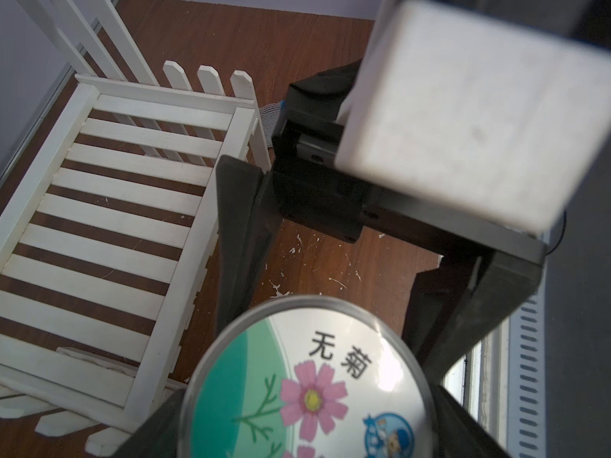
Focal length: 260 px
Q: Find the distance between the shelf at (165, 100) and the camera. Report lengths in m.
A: about 0.285 m
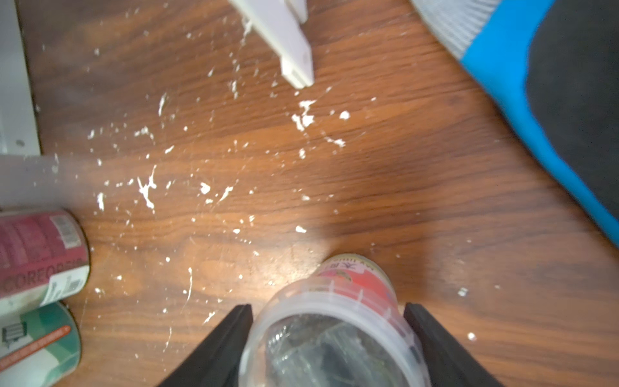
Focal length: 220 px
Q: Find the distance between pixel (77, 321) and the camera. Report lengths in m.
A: about 0.227 m
